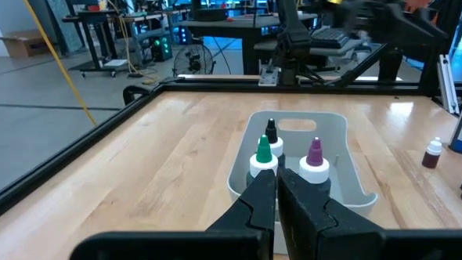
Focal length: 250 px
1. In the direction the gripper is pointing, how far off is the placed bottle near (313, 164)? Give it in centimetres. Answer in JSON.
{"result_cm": 11.7}
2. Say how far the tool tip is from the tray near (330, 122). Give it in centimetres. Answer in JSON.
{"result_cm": 28.9}
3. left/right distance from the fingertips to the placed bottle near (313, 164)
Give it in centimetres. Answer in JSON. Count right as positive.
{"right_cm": 4.9}
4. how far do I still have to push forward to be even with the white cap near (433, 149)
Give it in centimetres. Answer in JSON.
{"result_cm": 25.3}
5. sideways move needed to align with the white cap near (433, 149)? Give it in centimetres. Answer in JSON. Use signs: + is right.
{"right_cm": 26.8}
